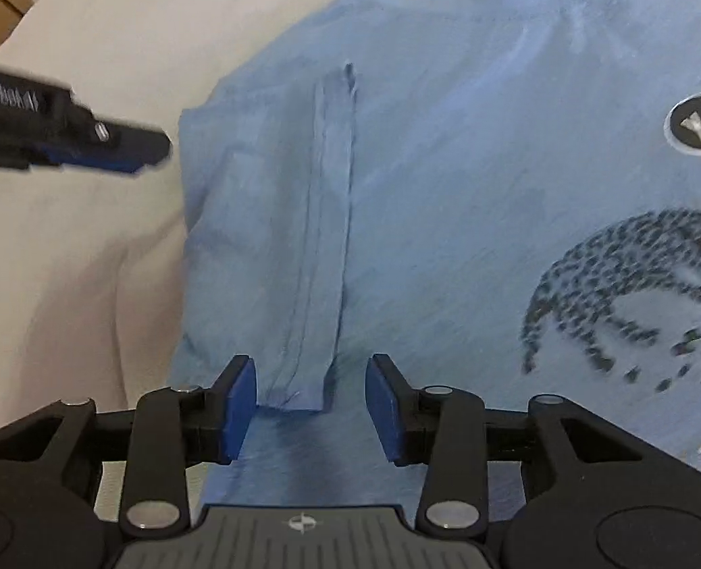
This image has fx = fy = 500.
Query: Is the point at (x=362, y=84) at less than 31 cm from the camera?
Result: yes
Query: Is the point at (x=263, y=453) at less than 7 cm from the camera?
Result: no
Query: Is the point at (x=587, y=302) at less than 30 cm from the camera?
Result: yes
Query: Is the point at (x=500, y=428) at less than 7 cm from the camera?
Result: no
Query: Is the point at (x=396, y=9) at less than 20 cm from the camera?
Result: no
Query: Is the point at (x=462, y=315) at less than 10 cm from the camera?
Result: no
